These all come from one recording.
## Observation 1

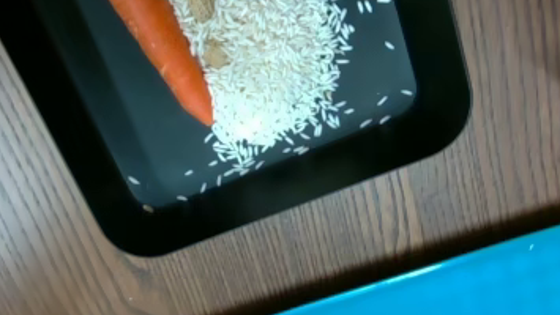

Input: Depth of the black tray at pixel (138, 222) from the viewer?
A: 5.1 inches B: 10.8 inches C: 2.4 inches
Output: B
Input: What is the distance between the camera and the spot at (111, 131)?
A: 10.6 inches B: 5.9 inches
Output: A
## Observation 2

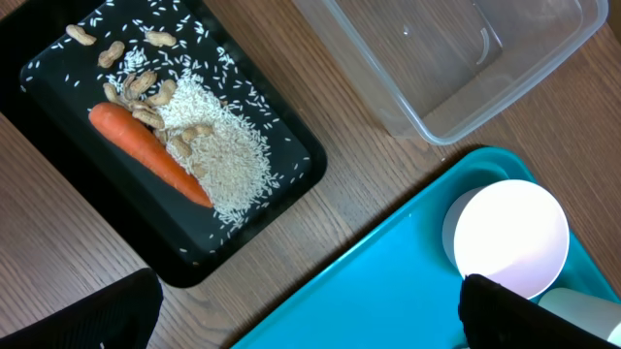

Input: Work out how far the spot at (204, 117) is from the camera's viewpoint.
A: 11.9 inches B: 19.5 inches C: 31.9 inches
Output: A
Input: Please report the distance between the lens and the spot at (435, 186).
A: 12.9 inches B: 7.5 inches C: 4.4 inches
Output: A
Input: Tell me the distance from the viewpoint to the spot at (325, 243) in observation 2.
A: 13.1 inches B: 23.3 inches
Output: A
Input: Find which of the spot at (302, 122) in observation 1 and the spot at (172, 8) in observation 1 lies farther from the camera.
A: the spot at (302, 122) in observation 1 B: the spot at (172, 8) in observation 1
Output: A
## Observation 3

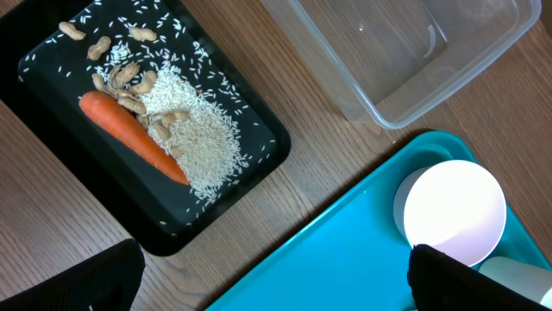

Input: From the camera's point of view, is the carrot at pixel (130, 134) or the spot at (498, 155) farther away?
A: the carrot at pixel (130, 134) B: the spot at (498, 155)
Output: B
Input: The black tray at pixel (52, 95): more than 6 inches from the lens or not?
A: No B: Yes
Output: B
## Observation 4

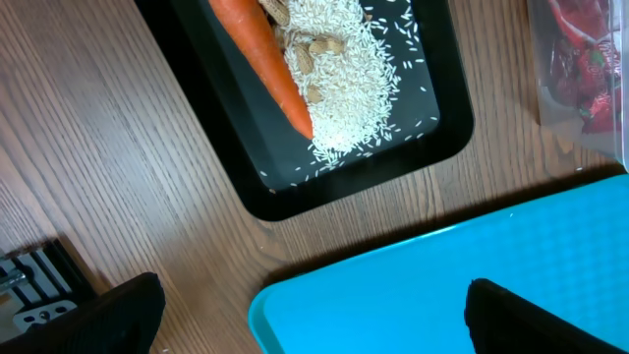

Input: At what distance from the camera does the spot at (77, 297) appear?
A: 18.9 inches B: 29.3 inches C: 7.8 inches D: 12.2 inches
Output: D
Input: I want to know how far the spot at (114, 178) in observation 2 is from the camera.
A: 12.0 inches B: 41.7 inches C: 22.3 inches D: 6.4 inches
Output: A
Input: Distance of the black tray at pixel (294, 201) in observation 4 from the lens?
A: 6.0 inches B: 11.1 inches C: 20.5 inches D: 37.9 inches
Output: B
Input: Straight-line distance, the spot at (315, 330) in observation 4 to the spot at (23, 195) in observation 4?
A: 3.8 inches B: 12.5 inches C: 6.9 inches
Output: B
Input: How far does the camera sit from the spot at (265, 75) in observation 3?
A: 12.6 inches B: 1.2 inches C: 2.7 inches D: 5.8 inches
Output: A
